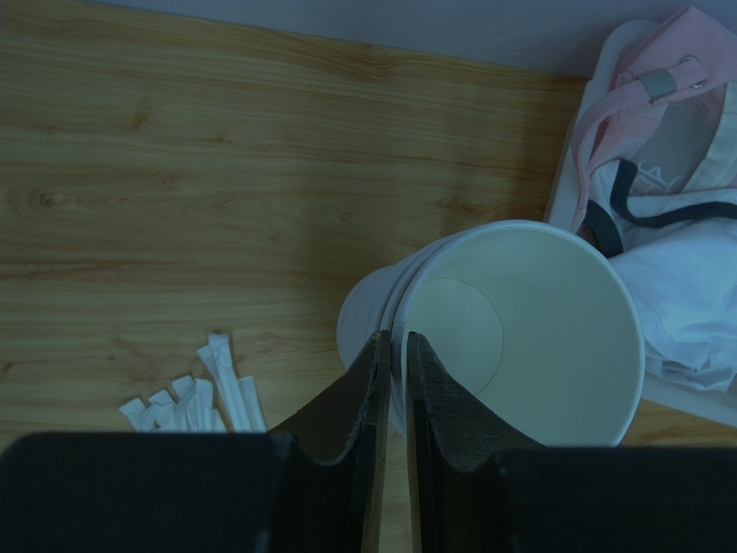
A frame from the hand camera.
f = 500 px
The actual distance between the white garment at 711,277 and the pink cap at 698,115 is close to 13 cm.
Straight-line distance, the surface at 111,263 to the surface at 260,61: 20 cm.
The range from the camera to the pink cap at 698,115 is 38 cm.
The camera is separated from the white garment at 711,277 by 38 cm.
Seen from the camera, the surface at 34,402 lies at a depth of 37 cm.
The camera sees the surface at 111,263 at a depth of 39 cm.
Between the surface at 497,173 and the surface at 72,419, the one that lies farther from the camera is the surface at 497,173.
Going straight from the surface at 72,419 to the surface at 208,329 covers 11 cm.
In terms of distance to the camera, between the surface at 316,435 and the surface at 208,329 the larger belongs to the surface at 208,329.
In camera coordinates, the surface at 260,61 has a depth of 41 cm.
